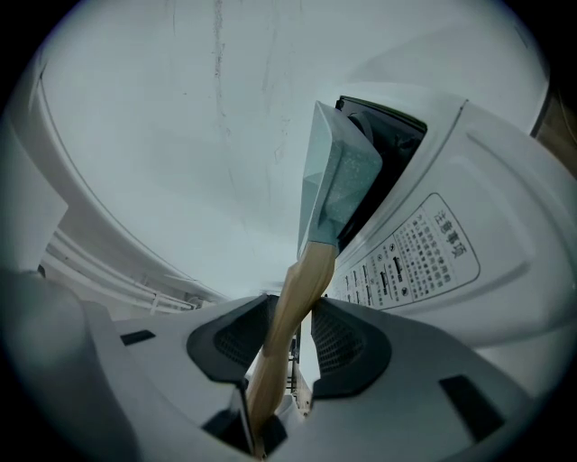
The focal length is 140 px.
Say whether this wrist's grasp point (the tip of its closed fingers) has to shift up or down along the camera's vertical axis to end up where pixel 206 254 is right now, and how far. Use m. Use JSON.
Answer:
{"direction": "down", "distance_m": 0.113}

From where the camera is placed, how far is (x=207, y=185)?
1.279ft

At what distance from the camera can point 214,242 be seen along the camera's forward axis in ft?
2.283

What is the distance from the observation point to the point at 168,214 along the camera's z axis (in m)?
0.523

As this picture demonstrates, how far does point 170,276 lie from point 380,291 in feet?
9.227

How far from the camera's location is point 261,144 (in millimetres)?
287

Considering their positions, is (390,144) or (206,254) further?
(206,254)

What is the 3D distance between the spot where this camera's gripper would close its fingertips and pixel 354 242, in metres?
0.080

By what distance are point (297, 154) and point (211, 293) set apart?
374.0 cm

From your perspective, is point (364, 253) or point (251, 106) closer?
point (364, 253)

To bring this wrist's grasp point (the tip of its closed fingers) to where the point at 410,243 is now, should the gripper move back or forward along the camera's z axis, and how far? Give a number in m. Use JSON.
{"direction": "back", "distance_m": 0.050}

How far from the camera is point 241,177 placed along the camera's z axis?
36.4 cm

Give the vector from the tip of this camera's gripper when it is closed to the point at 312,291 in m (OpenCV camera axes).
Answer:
(0.024, -0.006, -0.009)

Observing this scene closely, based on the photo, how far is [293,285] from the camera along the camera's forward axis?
0.098 metres

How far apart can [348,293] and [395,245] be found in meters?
0.069

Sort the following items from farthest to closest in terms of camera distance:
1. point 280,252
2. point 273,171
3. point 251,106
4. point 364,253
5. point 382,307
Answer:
point 280,252, point 273,171, point 251,106, point 364,253, point 382,307

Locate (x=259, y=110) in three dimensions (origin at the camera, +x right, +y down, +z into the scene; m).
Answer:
(-0.064, -0.246, 0.224)

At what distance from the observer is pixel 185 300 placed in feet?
9.522

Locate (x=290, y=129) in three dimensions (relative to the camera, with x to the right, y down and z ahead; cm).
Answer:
(0.1, -21.7, 25.6)

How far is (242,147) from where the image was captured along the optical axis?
11.53 inches

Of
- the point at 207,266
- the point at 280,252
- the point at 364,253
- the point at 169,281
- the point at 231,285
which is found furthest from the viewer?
the point at 169,281

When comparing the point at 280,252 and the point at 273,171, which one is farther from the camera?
the point at 280,252

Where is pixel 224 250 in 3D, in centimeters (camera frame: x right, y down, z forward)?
(-39.9, 12.3, 77.1)

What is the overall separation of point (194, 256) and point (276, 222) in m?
0.841

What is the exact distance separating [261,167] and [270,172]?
28mm

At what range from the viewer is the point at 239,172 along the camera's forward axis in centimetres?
35.3

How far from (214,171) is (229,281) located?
4.842 feet
